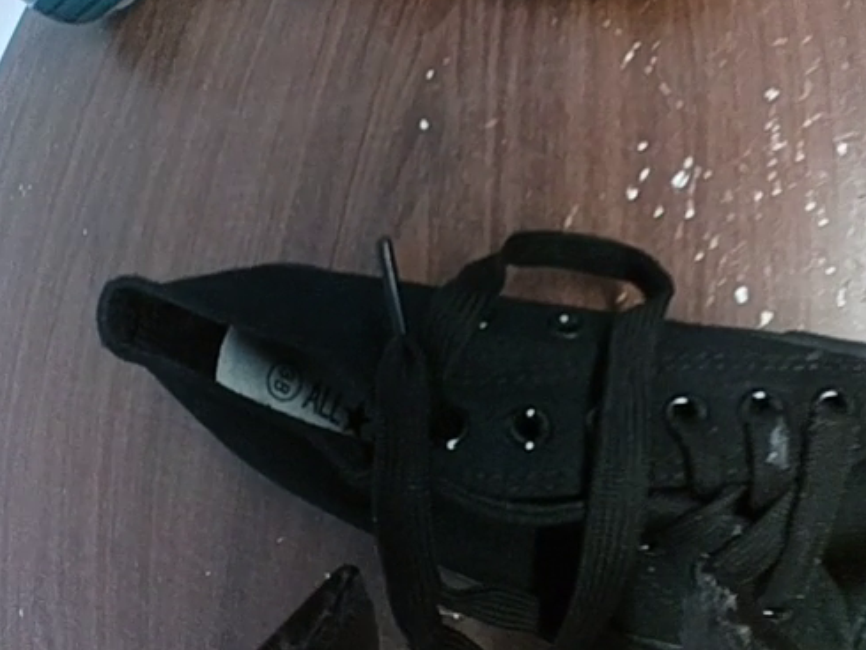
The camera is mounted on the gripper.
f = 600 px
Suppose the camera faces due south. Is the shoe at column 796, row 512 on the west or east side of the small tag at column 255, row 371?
West.
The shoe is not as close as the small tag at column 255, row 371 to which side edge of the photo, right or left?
Left.
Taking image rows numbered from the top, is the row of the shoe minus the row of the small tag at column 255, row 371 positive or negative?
Positive.
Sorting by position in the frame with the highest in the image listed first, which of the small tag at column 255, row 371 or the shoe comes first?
The small tag.
